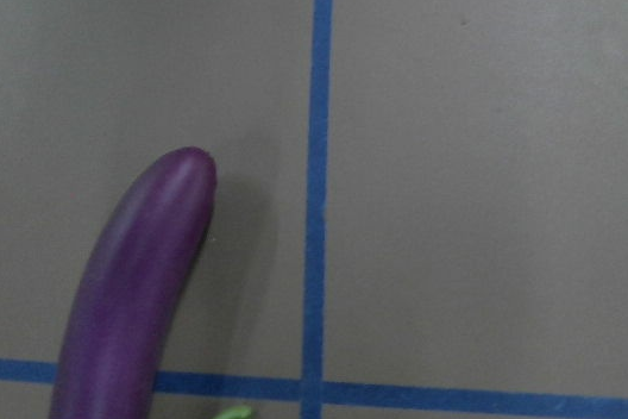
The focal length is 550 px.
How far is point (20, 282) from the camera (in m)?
0.276
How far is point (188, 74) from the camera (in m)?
0.294
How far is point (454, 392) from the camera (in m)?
0.247
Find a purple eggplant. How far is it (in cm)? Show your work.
Position in the image: (137, 267)
Opposite edges: (77, 295), (169, 322)
Size in the image = √((169 - 77)² + (322 - 295)²) = 96 px
Physical size ≈ 4.0 cm
Depth = focal length · physical size / size in the image = 550 · 4.0 / 96 = 22.9 cm
